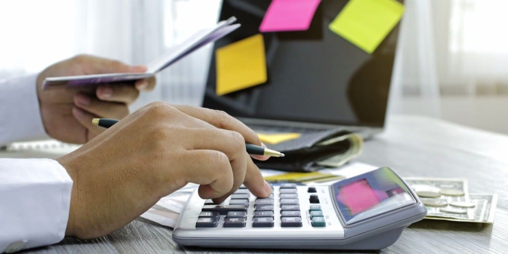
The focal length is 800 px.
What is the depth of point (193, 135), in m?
0.515
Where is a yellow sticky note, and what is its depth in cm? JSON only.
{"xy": [240, 65], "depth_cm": 100.6}
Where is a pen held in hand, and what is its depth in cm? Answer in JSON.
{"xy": [247, 146], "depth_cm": 55.1}
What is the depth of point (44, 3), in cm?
123.0
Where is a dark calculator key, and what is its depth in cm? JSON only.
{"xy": [224, 208], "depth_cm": 52.2}
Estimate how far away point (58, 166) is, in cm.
50.7
